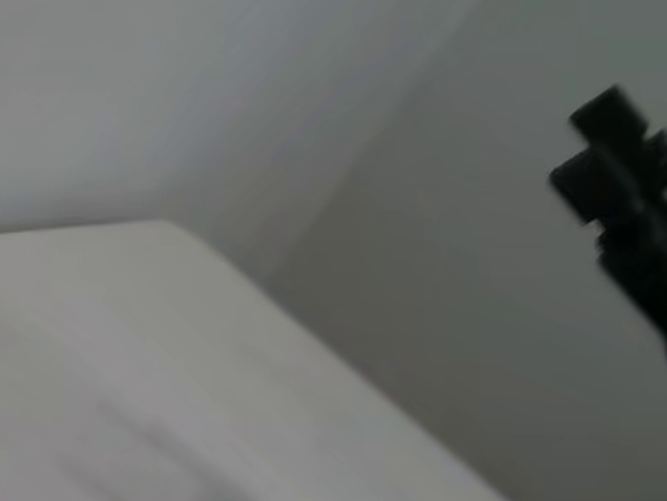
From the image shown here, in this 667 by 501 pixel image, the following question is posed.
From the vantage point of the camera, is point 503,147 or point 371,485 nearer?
point 371,485

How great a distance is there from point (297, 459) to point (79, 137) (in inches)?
7.99

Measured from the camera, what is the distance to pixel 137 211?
0.756 meters

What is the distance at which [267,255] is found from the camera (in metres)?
1.030

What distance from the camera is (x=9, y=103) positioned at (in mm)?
557

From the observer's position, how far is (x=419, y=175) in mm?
1045

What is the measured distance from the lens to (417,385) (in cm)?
105.7

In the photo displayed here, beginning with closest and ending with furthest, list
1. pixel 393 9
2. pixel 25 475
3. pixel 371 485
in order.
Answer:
pixel 25 475, pixel 371 485, pixel 393 9

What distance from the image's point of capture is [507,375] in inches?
40.55

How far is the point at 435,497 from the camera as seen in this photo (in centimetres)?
68.9

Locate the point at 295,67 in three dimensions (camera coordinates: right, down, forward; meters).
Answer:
(-0.025, -0.122, 0.811)

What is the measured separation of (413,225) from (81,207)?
419mm

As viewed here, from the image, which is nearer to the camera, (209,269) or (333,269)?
(209,269)

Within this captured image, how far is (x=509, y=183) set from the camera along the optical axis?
102.0 centimetres

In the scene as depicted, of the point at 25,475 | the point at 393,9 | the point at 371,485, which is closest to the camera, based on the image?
the point at 25,475

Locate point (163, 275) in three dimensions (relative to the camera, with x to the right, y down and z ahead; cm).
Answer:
(-9.9, 1.5, 70.8)

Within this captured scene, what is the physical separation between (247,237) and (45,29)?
1.404 feet

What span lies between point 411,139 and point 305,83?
221mm

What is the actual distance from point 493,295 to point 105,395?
542mm

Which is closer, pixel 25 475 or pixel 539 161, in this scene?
pixel 25 475

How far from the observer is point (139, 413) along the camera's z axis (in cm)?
54.8

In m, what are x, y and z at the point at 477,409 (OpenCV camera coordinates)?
(0.120, 0.134, 1.040)

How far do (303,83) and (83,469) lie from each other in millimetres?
424
